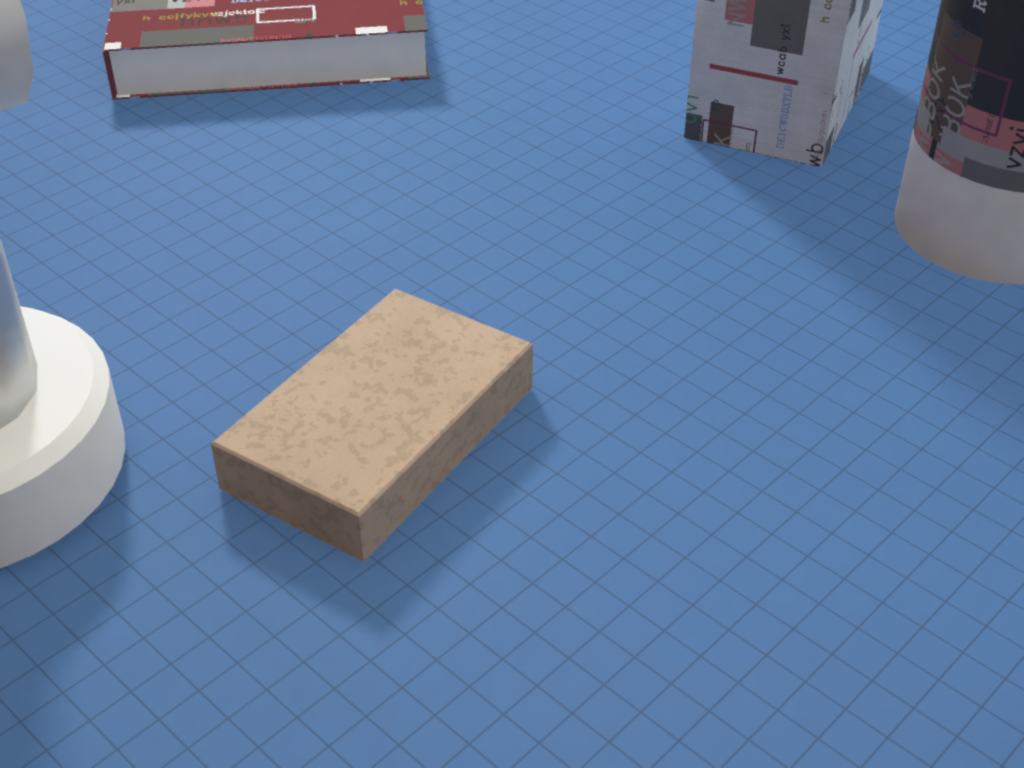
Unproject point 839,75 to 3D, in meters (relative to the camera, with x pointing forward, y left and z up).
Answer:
(0.551, -0.134, 0.126)

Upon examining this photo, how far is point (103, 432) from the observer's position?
16.23 inches

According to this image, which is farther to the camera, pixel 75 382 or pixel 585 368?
pixel 585 368

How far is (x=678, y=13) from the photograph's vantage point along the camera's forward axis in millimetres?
689

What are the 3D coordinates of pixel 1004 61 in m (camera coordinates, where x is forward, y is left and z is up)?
(0.461, -0.168, 0.110)

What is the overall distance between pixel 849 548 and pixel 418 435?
135 millimetres

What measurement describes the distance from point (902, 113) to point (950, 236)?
0.121 meters

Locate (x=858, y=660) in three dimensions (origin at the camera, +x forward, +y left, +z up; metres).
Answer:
(0.377, -0.097, -0.077)

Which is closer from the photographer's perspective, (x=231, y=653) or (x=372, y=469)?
(x=231, y=653)

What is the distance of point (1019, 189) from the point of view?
0.486 m

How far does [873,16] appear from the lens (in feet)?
1.972

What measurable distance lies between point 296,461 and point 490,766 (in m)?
0.112

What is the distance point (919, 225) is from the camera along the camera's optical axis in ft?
1.711

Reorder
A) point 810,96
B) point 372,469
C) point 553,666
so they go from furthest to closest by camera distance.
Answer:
point 810,96 → point 372,469 → point 553,666

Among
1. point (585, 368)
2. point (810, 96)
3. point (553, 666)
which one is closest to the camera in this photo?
point (553, 666)

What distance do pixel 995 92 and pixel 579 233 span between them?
16.2 cm

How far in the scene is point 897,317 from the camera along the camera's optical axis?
1.628 feet

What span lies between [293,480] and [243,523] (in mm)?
28

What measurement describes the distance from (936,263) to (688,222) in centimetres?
9.7

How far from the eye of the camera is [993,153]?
1.581 ft

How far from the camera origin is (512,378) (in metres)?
0.447

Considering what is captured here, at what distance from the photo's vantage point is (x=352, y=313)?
0.497 m

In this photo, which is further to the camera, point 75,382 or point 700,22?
point 700,22
